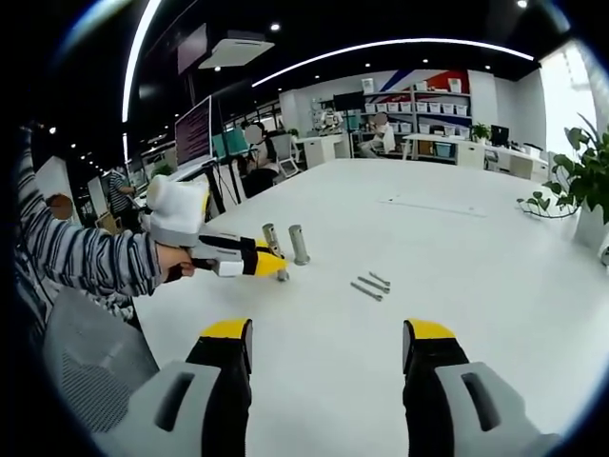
Q1. For this image, determine the depth of the cotter pins at pixel column 368, row 284. Tell me briefly.
A1. It's roughly 26.6 cm from the lens.

Q2. Could you estimate how far the point at column 272, row 112 is from the camera? Tell me briefly.
A2. Approximately 546.5 cm.

Q3. Roughly how far is the point at column 282, row 125 from the point at column 295, row 368 in the actual scene? Tell me briefly.
A3. Around 655.1 cm.

